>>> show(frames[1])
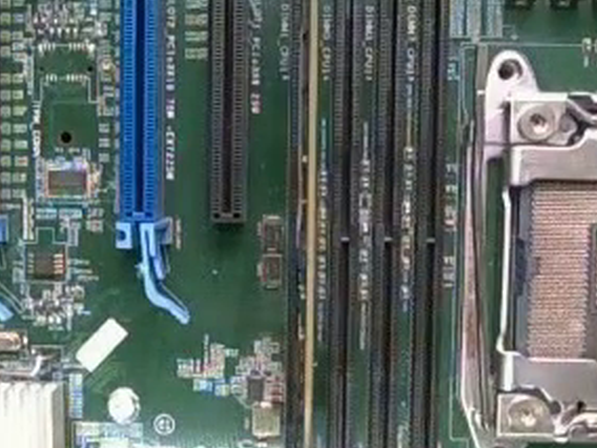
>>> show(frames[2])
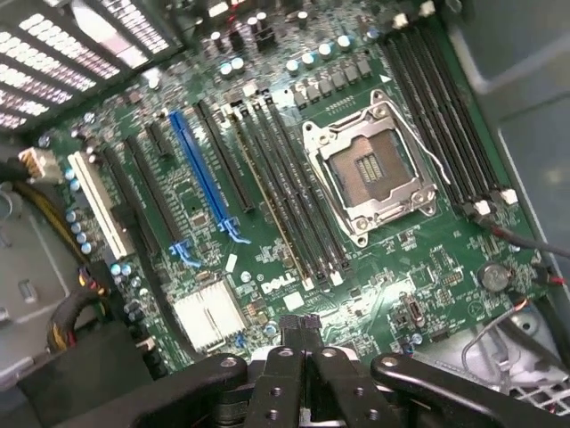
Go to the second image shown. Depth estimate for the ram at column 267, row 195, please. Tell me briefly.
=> It's 268 millimetres away.
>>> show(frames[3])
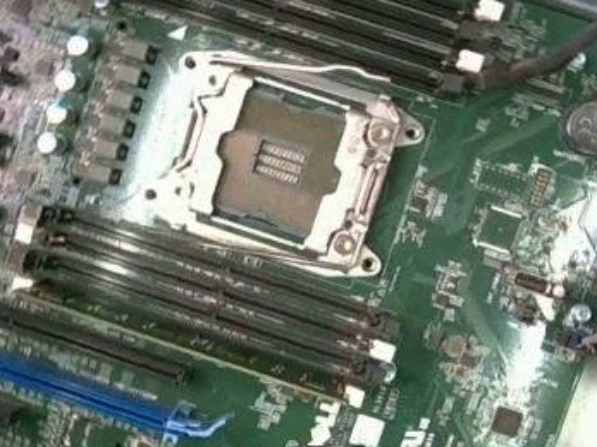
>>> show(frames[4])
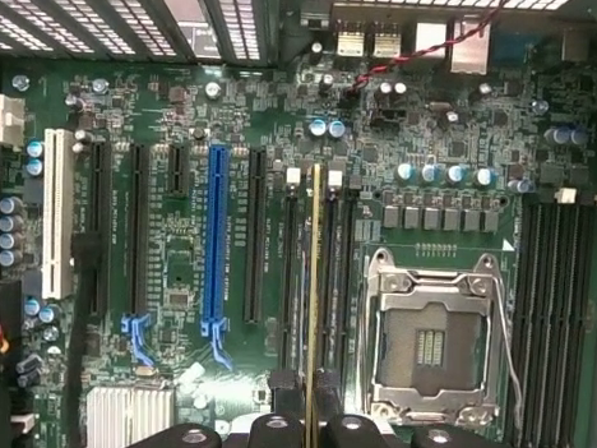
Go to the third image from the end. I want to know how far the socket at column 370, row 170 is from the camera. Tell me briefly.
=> Its depth is about 264 millimetres.
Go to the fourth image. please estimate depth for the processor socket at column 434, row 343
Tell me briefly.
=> 269 millimetres from the camera.
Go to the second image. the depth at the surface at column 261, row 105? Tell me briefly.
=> Somewhere near 264 millimetres.
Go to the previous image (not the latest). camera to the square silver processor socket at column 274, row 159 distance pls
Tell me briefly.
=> Its depth is about 278 millimetres.
